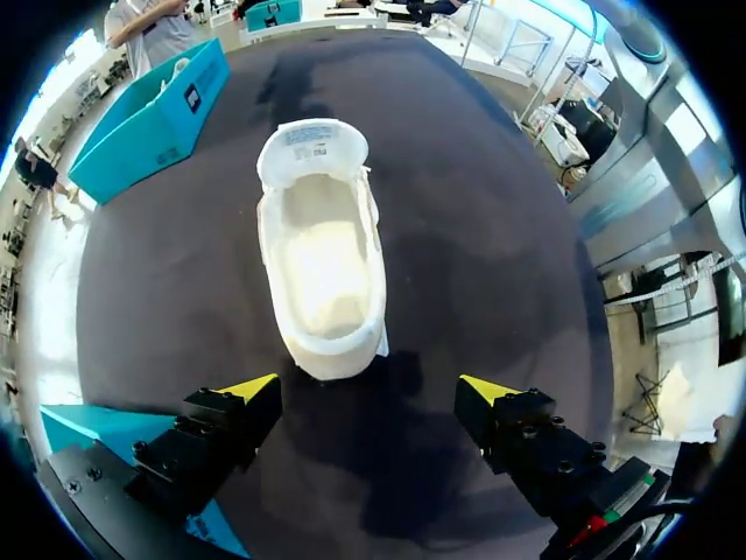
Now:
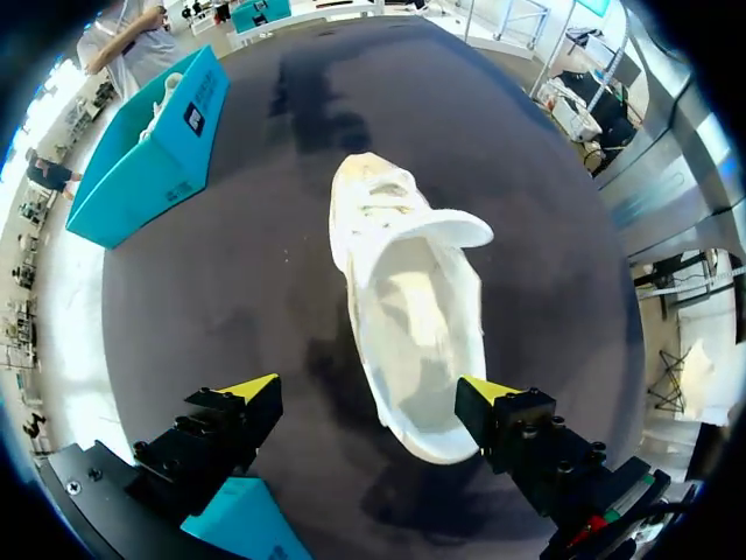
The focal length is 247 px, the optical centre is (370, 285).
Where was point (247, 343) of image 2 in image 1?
[194, 281]
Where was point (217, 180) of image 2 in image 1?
[202, 151]
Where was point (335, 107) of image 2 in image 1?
[309, 102]
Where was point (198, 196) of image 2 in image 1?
[184, 162]
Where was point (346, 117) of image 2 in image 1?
[315, 110]
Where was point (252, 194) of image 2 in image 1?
[226, 163]
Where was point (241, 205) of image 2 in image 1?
[216, 171]
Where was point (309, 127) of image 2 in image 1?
[284, 115]
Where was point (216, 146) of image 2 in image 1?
[206, 125]
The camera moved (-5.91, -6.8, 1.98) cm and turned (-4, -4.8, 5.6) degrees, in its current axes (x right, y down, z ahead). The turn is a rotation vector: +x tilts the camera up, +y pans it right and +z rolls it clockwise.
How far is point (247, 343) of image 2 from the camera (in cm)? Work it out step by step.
Match in image 1: (194, 281)
Lens distortion: too large to triangulate
Depth by eye ≈ 24.7 cm
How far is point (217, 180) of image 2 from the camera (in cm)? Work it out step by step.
Match in image 1: (202, 151)
Lens distortion: too large to triangulate
Depth by eye ≈ 29.5 cm
